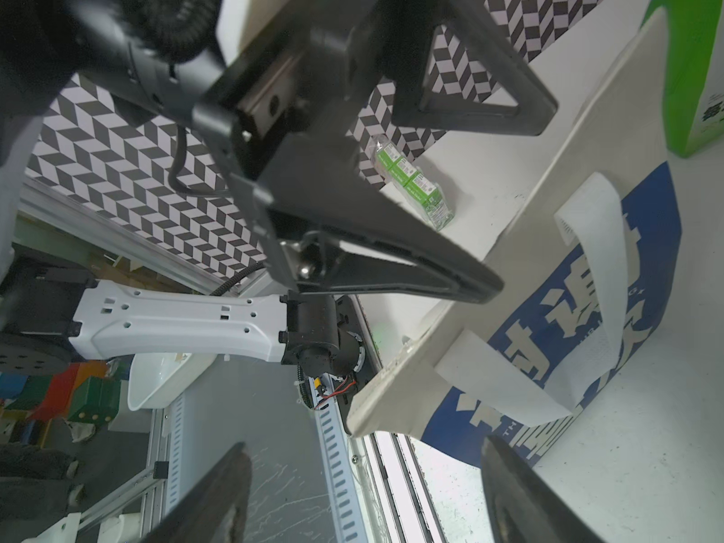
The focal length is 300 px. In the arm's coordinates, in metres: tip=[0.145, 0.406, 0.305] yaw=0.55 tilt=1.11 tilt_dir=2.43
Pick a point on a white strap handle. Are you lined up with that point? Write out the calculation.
White strap handle: at (612, 288)
Where the gripper would land if lowered vertically: (499, 480)
Gap right in the image ≈ 0.109 m
Gap up in the image ≈ 0.087 m
Image right, in the arm's axes = (cos(yaw), sin(yaw)) = (cos(0.55), sin(0.55)) = (0.853, 0.523)
Image up, in the arm's axes = (-sin(yaw), cos(yaw)) = (-0.523, 0.853)
Move = gap right × image right + gap up × image up = 0.109 × (0.853, 0.523) + 0.087 × (-0.523, 0.853) = (0.047, 0.131) m
New position = tip + move = (0.145, 0.406) + (0.047, 0.131) = (0.192, 0.537) m
Length of the move = √(0.047² + 0.131²) = 0.139 m
Lined up (within 0.02 m)? 0.139 ≥ 0.02, so no
